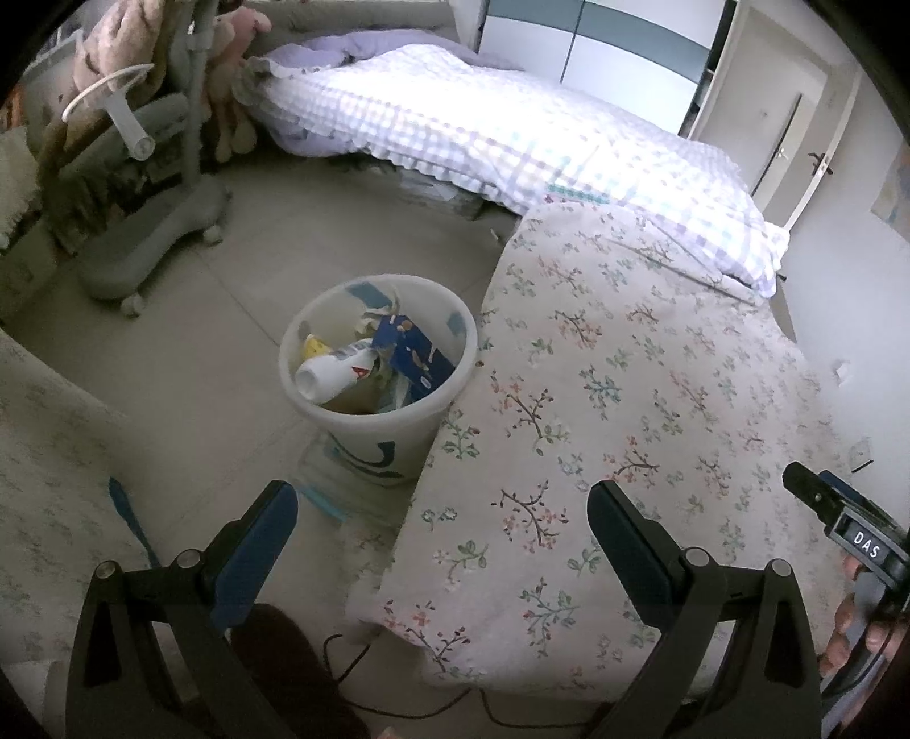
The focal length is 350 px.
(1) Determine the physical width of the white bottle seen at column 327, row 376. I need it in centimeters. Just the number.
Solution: 3.2
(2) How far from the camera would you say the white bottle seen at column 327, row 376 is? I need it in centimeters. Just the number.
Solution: 26.6
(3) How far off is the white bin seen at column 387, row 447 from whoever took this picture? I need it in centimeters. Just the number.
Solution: 31.5
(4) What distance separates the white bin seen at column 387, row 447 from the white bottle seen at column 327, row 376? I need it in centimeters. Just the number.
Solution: 9.1
